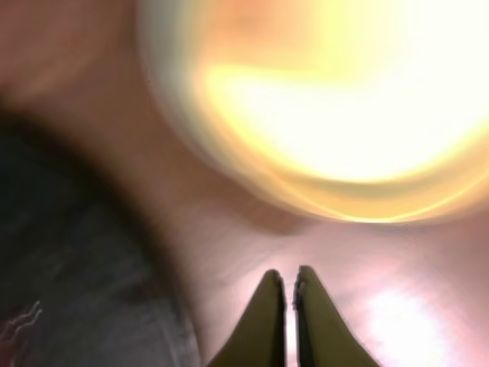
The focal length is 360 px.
### Give the horizontal offset in the image from the fingertips to the yellow plate at (384, 76).
6.1 cm to the right

### How far is the tray at (16, 245) from the end of the gripper fingers?
about 22.1 cm

### Vertical misalignment, gripper frame, to the yellow plate at (384, 76): how much and which way?
2.9 cm up

### Quick check: fingertips to the yellow plate at (384, 76), along the approach axis, how far?
about 14.5 cm

